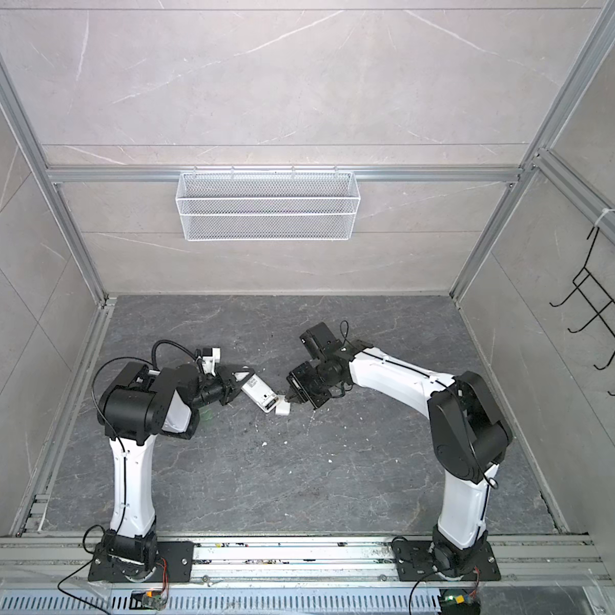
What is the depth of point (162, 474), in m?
0.867
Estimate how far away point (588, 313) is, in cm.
76.9
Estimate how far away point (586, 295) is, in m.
0.782
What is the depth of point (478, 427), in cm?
52.9
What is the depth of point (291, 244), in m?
1.116
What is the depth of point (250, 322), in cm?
116.1
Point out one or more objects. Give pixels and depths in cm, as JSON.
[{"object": "white wire mesh basket", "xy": [206, 212], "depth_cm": 95.5}, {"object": "aluminium front rail", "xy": [531, 560], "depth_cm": 76.6}]
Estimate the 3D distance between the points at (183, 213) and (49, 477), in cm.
70.0
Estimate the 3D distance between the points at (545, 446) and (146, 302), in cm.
117.1
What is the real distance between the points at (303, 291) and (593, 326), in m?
0.743
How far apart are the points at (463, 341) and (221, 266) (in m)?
0.775
